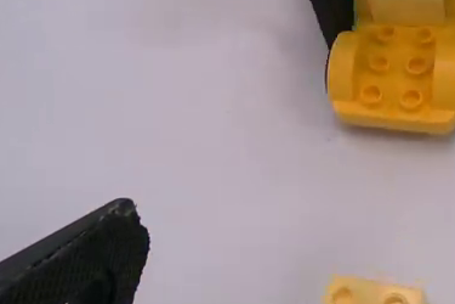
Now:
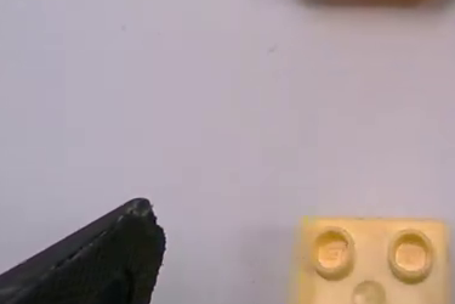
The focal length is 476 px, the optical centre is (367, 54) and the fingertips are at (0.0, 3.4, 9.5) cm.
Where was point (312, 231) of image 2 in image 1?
[331, 287]
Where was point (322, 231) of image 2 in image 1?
[337, 288]
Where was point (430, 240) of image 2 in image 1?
[407, 301]
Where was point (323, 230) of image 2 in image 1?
[338, 287]
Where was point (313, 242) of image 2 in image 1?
[332, 294]
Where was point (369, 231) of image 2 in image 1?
[368, 291]
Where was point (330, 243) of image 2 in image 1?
[342, 297]
